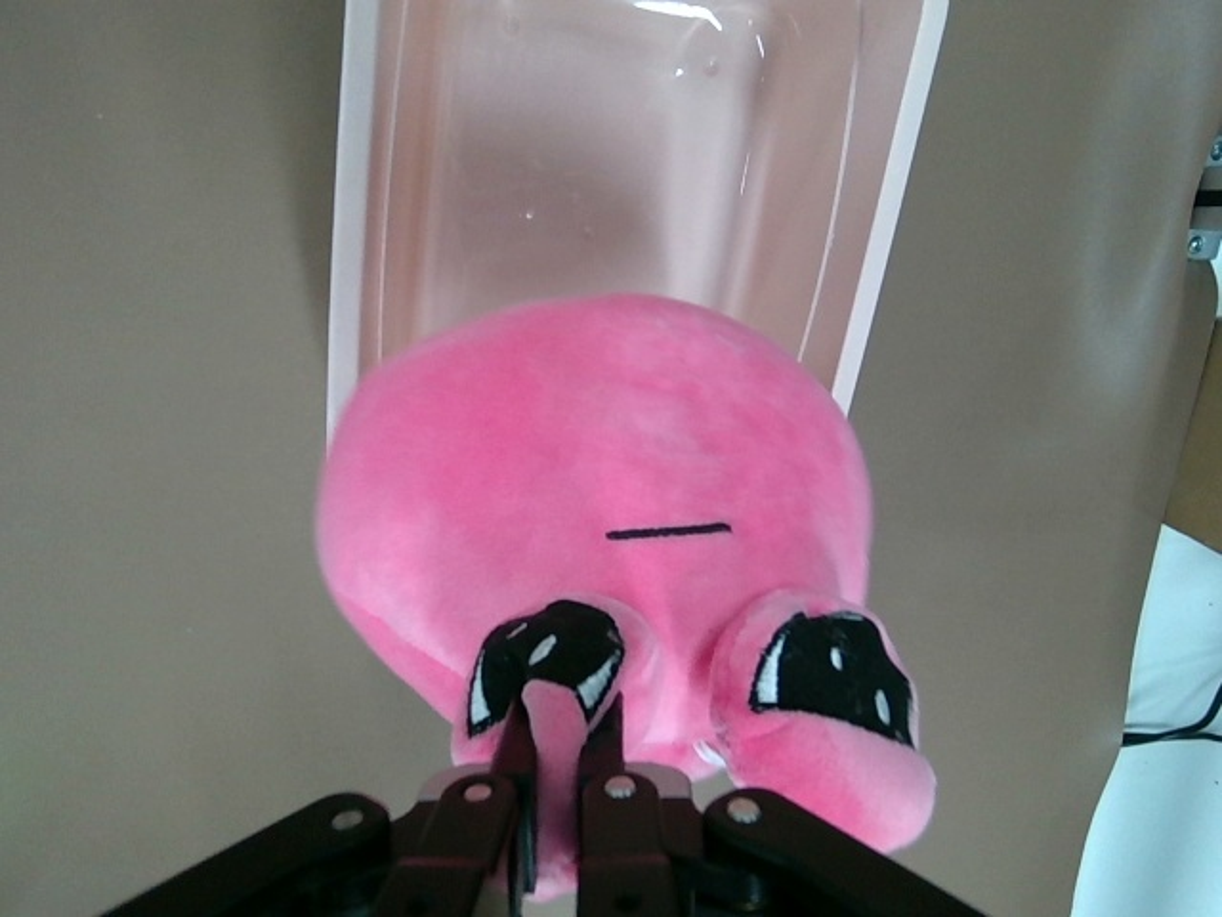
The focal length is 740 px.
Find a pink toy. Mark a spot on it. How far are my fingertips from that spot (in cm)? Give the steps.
Where the fingertips would meet: at (567, 730), depth ≈ 16.4 cm
Pink toy: at (587, 501), depth ≈ 20.7 cm
Forward = object depth − fingertip depth = 20.7 − 16.4 = 4.3 cm
Right of the fingertips ≈ 0.3 cm
Down from the fingertips ≈ -4.9 cm
Straight-line distance = √(forward² + right² + down²) = √(4.3² + 0.3² + (-4.9)²) = 6.5 cm
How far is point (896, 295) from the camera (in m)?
0.49
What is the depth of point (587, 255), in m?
0.44
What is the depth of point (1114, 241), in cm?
49.9
